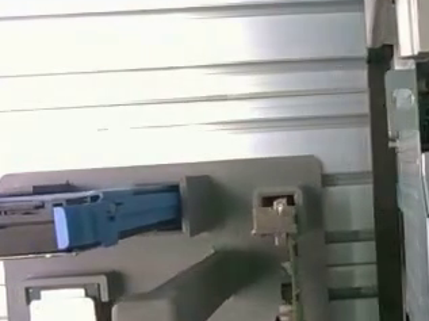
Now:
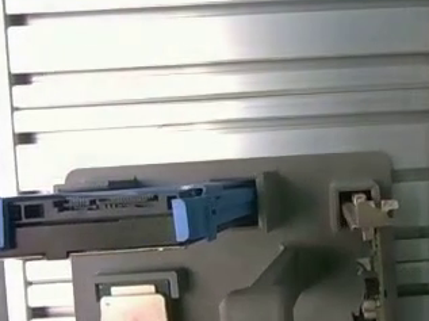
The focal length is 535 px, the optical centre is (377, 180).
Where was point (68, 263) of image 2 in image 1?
[0, 266]
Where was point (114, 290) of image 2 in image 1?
[44, 294]
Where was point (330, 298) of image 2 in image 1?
[262, 302]
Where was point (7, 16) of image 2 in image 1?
out of view
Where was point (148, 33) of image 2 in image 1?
[81, 38]
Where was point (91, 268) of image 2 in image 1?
[22, 272]
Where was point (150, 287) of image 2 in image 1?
[80, 291]
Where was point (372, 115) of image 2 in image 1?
[304, 120]
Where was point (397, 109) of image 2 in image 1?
[328, 113]
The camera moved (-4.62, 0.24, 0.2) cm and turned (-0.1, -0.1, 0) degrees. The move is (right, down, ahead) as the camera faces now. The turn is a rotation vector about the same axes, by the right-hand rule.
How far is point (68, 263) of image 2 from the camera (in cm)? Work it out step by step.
Match in image 1: (0, 266)
Lens distortion: too large to triangulate
Depth by eye ≈ 35.8 cm
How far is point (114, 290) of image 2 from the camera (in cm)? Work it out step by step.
Match in image 1: (44, 294)
Lens distortion: too large to triangulate
Depth by eye ≈ 34.1 cm
